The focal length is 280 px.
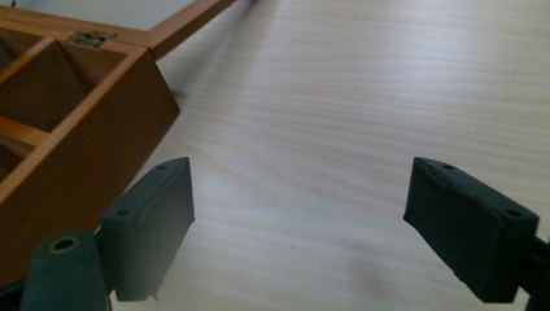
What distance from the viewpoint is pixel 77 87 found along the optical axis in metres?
0.186

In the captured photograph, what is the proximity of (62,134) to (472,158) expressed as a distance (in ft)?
0.684

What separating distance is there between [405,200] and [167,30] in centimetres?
16.7

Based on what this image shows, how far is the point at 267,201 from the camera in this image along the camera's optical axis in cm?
15.5

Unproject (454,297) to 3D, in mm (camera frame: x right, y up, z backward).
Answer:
(79, -62, -122)

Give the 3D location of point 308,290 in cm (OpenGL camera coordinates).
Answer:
(1.5, -6.2, -12.9)

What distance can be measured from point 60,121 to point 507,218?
9.04 inches

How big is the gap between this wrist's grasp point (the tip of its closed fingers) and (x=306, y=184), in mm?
48

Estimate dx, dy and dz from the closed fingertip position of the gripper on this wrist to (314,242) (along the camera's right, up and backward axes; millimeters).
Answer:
(11, -37, -28)

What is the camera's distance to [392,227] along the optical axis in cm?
14.1

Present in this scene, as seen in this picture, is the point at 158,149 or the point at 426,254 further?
the point at 158,149

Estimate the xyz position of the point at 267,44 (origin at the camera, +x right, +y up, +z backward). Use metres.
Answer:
(-0.005, 0.089, -0.226)

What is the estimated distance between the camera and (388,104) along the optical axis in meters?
0.183

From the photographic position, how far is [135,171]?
0.560ft

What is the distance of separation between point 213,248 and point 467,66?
20.4cm

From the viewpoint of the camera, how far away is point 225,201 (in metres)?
0.157

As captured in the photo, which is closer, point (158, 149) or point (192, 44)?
point (158, 149)

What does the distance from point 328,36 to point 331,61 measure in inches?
1.16

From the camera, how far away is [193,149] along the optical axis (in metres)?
0.178

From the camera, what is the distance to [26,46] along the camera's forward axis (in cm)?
18.1

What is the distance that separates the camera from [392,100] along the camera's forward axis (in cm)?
18.4

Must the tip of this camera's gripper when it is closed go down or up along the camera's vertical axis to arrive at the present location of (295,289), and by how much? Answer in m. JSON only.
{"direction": "down", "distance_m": 0.056}

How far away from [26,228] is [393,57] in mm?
236

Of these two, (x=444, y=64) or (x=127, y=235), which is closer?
(x=127, y=235)

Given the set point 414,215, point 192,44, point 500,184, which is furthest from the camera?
point 192,44

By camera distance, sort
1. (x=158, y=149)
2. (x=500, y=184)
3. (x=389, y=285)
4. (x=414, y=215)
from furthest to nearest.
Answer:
1. (x=158, y=149)
2. (x=500, y=184)
3. (x=389, y=285)
4. (x=414, y=215)

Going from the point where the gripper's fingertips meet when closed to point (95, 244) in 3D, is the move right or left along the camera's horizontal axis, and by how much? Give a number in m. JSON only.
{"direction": "left", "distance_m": 0.046}
